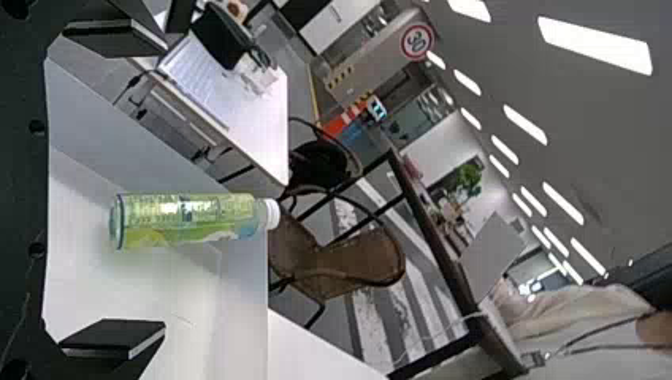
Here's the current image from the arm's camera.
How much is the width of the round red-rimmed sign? That'd be about 0.42 metres.
